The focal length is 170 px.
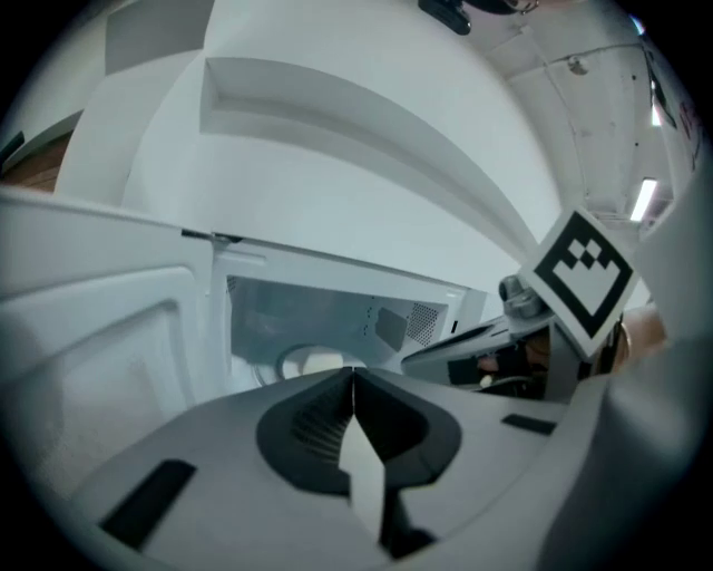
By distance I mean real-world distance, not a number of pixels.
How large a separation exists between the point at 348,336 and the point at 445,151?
70.1 cm

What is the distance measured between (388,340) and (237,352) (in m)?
0.295

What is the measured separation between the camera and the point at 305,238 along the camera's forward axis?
45.3cm

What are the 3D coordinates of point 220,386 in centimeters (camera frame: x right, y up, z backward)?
(-13.6, -10.0, -12.4)

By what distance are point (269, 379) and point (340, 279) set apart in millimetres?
211

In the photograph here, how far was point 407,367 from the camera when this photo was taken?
13.4 centimetres

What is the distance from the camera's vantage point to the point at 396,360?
31.9 centimetres

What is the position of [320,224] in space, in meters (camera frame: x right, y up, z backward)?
(-0.105, 0.177, -0.462)

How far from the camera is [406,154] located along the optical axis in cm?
52.3

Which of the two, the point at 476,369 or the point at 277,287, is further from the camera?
the point at 277,287

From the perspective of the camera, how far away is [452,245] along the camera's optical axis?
2.272ft

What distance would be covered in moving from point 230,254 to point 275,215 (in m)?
0.355

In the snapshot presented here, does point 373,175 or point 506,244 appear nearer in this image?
point 373,175

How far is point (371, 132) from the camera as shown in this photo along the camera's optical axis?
0.456 metres

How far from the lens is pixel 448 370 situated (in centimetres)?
10.9

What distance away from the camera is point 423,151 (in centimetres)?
49.3

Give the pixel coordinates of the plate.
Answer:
(312, 363)

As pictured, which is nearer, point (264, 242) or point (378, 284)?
point (264, 242)
